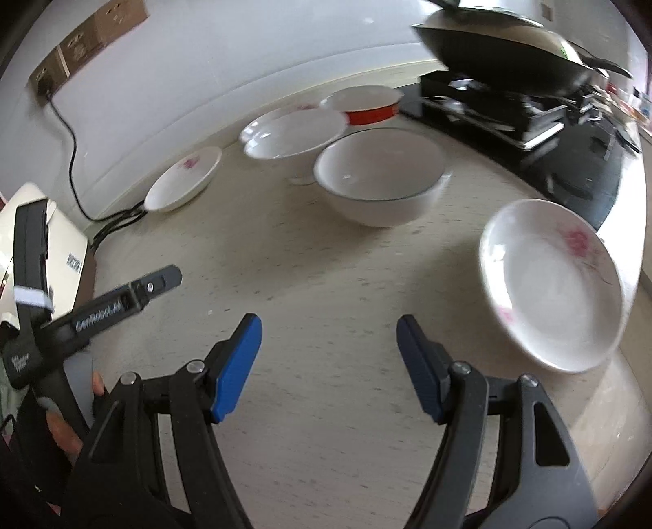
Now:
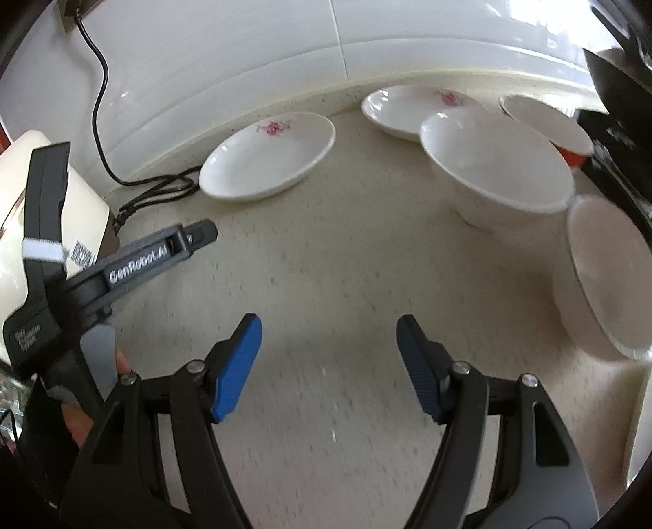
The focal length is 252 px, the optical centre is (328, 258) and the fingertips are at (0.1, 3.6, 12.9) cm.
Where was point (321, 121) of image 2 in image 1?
[215, 151]
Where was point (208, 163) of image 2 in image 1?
[149, 195]
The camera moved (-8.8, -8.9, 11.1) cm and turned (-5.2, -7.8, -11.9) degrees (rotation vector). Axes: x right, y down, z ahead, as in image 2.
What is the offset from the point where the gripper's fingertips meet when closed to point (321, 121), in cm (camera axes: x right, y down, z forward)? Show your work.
In image 1: (215, 151)
Lens distortion: too large to triangulate
Depth by eye ≈ 28.0 cm
Right of the camera ≈ -0.9 cm
Down from the camera ≈ -17.1 cm
From the fingertips = (right, down, depth) - fingertips = (-0.9, -17.1, 28.0) - (0.1, 3.6, 12.9) = (-1.0, -20.7, 15.1) cm
Between the fingers? no
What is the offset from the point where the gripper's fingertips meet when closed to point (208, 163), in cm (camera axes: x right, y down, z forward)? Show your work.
In image 1: (149, 195)
Lens distortion: too large to triangulate
Depth by eye ≈ 25.6 cm
Right of the camera ≈ -14.1 cm
Down from the camera ≈ -11.1 cm
From the fingertips = (right, down, depth) - fingertips = (-14.1, -11.1, 25.6) - (0.1, 3.6, 12.9) = (-14.2, -14.7, 12.7) cm
Between the fingers? no
